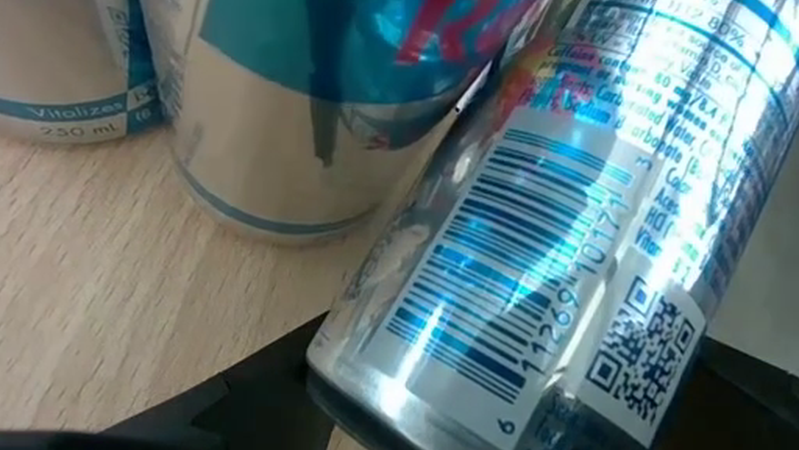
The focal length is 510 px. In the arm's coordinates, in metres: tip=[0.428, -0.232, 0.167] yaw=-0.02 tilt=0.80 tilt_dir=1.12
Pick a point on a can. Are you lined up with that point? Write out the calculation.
Can: pixel (504, 346)
Spot straight below the gripper: (481, 330)
Error right in the image ≈ -0.015 m (measured parallel to the ground, though from here the point appears right of the landing spot)
Error up in the image ≈ -0.009 m
Image right, in the arm's axes = (cos(yaw), sin(yaw)) = (cos(-0.02), sin(-0.02)) = (1.000, -0.020)
Image up, in the arm's axes = (-sin(yaw), cos(yaw)) = (0.020, 1.000)
Move = error right · image right + error up · image up = -0.015 · (1.000, -0.020) + (-0.009) · (0.020, 1.000) = (-0.015, -0.009) m
Target = tip + move = (0.428, -0.232) + (-0.015, -0.009) = (0.413, -0.241) m
Distance to move = √((-0.015)² + (-0.009)²) = 0.017 m
Lined up (within 0.02 m)? 0.017 < 0.02, so yes
